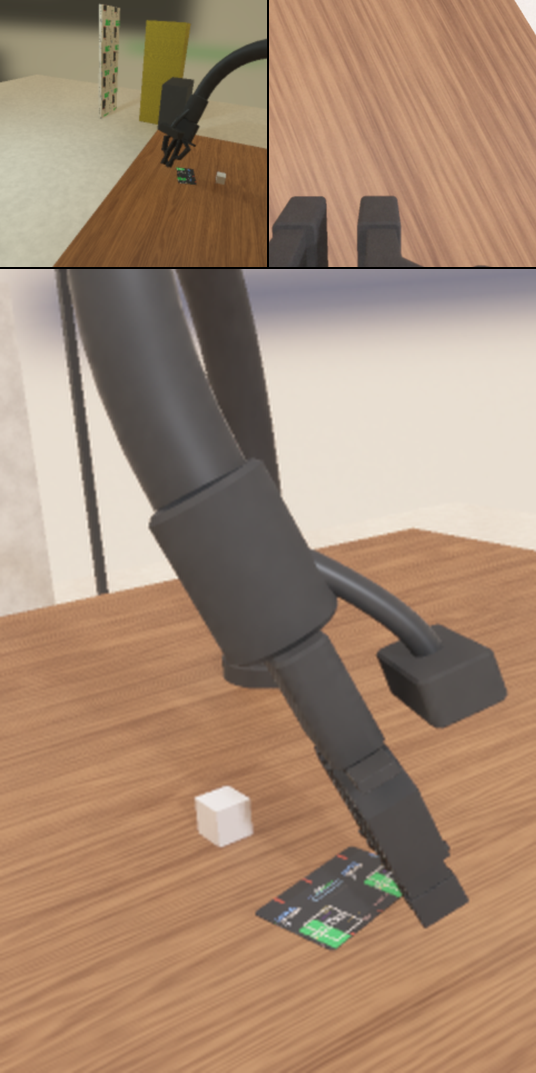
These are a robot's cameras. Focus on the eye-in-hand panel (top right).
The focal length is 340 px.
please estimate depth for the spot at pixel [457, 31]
About 0.148 m.
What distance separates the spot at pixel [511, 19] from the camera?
About 0.155 m.
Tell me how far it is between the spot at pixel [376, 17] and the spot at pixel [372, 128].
About 0.049 m.
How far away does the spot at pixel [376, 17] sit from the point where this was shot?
About 0.142 m.
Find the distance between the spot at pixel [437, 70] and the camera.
About 0.142 m.
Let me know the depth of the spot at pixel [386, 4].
About 0.145 m.
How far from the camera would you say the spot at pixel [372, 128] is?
About 0.131 m.
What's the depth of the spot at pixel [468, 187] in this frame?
About 0.133 m.
